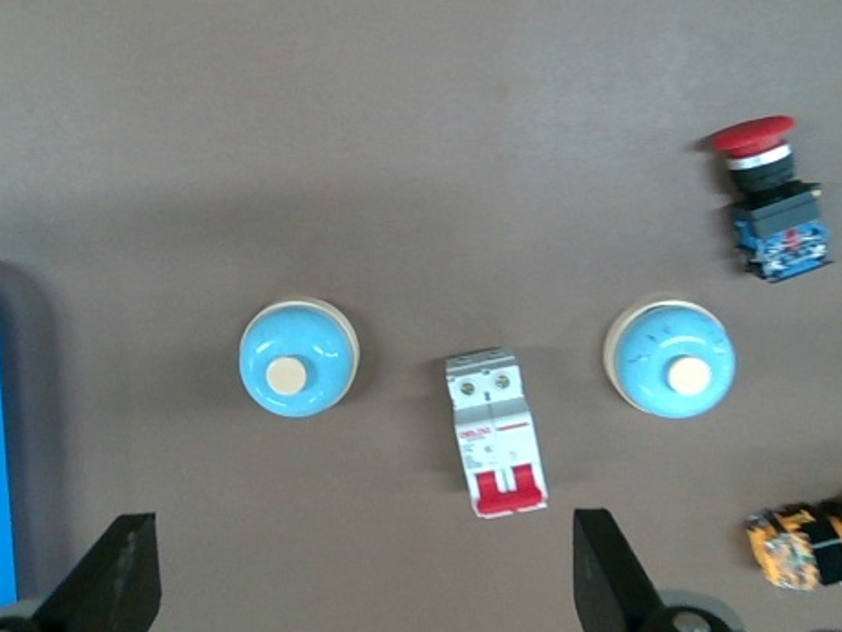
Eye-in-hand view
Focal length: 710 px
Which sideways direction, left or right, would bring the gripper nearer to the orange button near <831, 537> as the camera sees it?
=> Right
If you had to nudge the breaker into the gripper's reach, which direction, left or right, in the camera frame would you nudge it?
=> Left
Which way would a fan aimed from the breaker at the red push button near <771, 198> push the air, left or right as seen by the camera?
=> Right
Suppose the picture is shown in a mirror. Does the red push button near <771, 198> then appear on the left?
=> Yes
